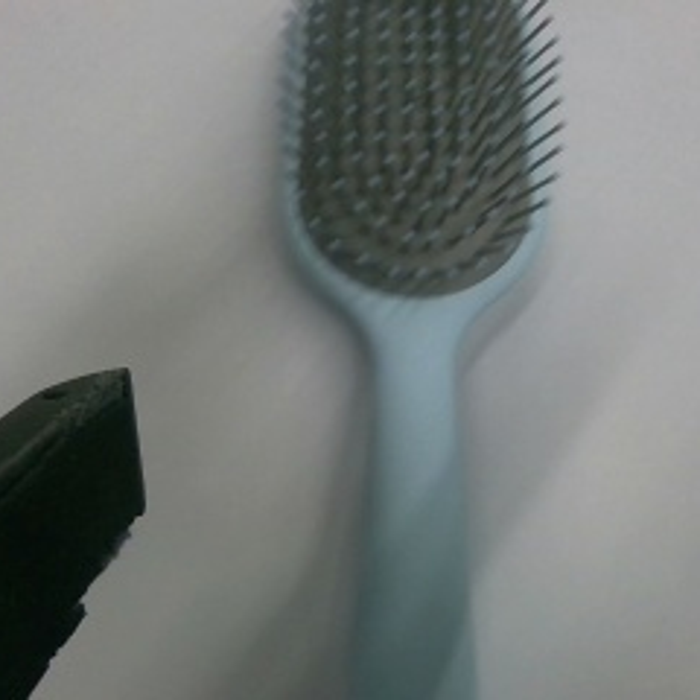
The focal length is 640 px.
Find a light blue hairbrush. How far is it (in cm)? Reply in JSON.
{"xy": [421, 126], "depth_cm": 16.1}
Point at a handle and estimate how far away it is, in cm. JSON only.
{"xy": [412, 622], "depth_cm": 15.2}
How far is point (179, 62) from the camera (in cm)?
19.6
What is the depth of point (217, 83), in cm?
19.5
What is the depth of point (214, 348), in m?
0.176
